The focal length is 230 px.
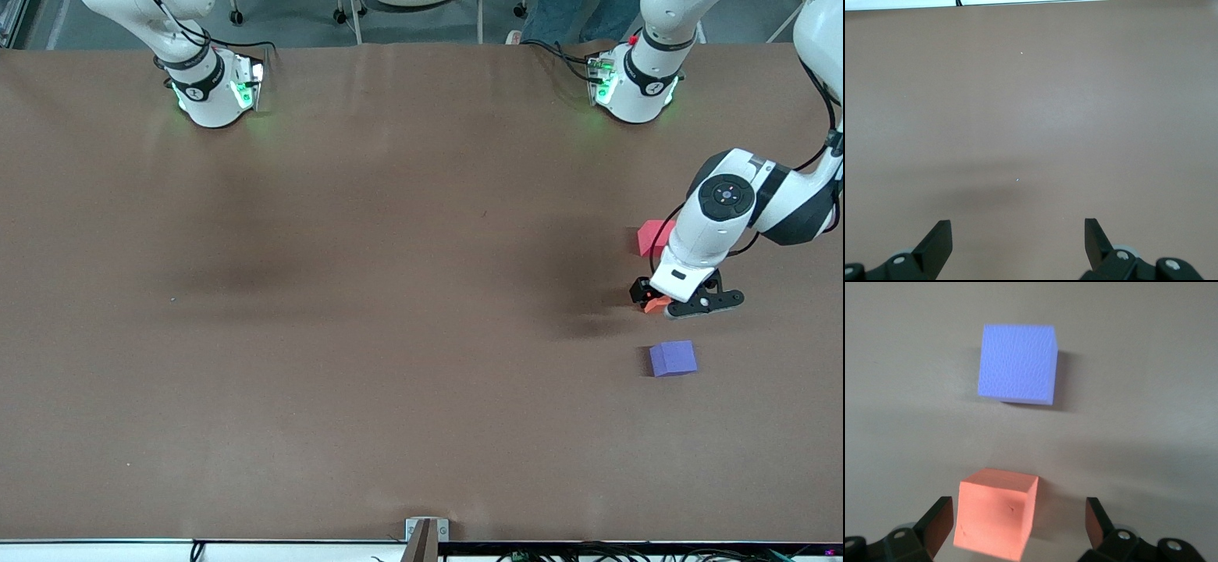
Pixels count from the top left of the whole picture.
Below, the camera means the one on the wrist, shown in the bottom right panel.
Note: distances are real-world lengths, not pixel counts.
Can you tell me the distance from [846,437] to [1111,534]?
33.0cm

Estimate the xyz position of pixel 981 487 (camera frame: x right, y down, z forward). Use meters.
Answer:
(-0.044, 0.054, 0.192)

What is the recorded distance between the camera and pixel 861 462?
28.3cm

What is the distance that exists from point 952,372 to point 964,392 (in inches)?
1.08

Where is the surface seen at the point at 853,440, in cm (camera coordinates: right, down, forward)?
(-22.9, 2.0, 28.4)

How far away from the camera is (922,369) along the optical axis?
0.876 ft

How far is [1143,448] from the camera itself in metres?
0.230

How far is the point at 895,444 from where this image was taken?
0.902ft

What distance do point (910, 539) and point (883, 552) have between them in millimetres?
12

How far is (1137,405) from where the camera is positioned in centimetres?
23.0

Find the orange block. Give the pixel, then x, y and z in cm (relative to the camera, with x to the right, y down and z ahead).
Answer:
(998, 513), at (-2.9, 7.5, 19.0)

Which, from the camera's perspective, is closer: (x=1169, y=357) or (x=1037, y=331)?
(x=1037, y=331)

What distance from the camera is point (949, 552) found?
0.874 feet

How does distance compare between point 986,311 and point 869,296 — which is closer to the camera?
point 986,311

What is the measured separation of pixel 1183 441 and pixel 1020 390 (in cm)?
17.0

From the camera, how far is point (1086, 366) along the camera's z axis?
237 millimetres

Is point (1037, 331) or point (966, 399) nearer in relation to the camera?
point (1037, 331)

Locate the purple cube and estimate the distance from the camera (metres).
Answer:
[1017, 363], 0.188 metres

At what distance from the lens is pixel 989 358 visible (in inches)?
7.56
